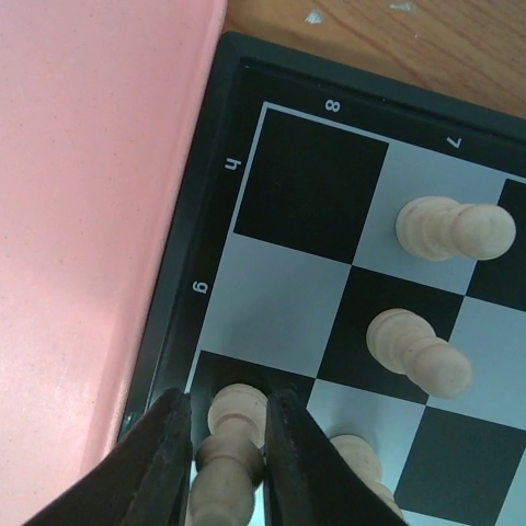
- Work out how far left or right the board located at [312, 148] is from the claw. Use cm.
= right by 2
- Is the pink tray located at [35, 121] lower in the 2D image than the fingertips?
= no
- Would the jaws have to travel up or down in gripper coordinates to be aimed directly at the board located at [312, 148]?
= up
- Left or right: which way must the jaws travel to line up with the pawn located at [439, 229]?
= right
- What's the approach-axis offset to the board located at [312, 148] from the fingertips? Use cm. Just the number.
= 4
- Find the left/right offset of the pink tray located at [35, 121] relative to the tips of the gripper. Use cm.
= left by 5
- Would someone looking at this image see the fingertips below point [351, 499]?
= no
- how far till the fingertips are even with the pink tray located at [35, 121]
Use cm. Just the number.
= 5
